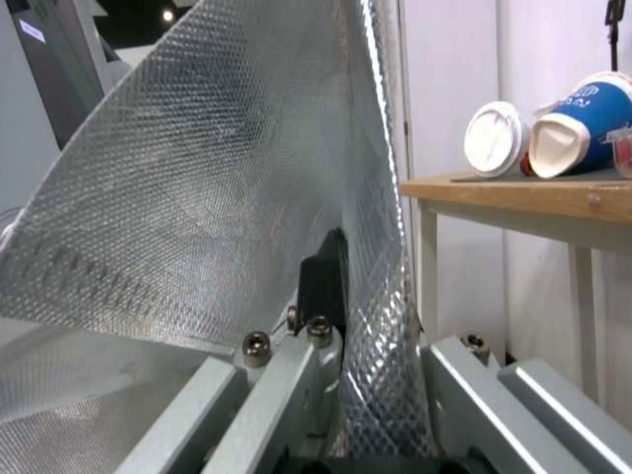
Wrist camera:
Quick one: the point at (497, 18) or the point at (617, 365), which is farther out from the camera? point at (497, 18)
Distance, the point at (487, 326) to the point at (617, 365), in m? Round it. Number only. 0.5
Estimate how far from the lens the point at (441, 76) is. (Unit: m) Round it. Number only. 1.3
How far off is the point at (449, 280) from whoever took this picture, in m? Round it. Number only. 1.4
In terms of depth, which comes first from the camera: the point at (514, 200) or the point at (487, 326)? point at (514, 200)
